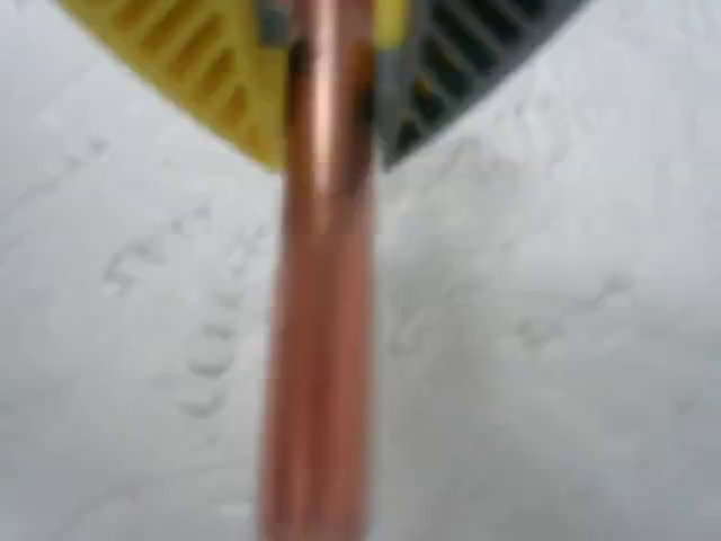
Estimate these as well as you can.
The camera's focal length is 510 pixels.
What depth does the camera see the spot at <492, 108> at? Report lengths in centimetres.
Depth: 14.7 cm.
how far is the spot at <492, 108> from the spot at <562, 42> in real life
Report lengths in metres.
I get 0.024 m.
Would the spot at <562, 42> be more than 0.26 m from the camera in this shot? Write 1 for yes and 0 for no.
0
